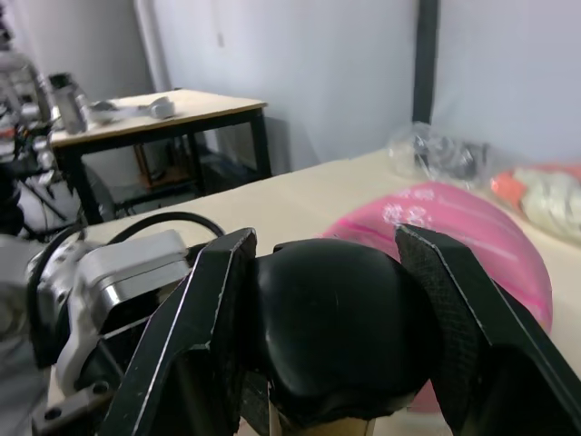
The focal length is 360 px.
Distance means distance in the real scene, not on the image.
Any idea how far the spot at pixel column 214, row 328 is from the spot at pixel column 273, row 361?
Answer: 0.5 inches
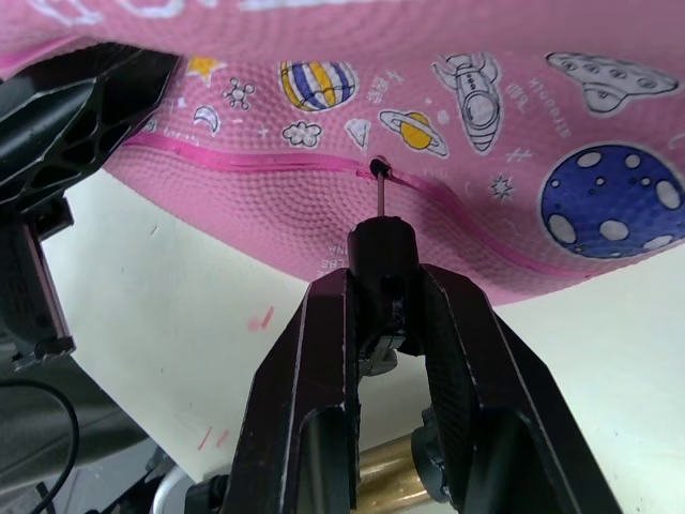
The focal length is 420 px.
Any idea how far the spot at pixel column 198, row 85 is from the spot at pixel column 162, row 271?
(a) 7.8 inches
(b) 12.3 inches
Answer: (a) 7.8 inches
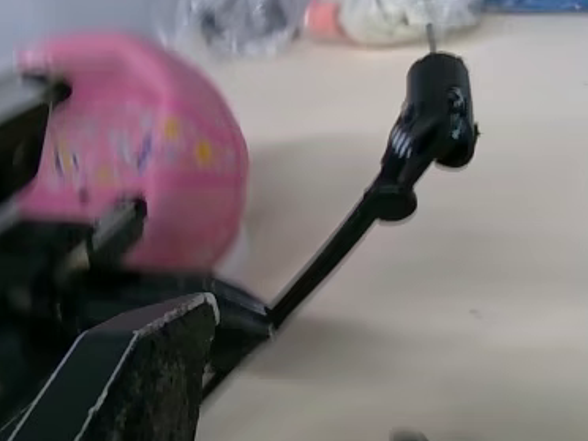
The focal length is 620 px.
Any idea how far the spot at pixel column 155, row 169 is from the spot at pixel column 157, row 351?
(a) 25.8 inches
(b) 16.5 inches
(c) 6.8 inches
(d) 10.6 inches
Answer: (d) 10.6 inches
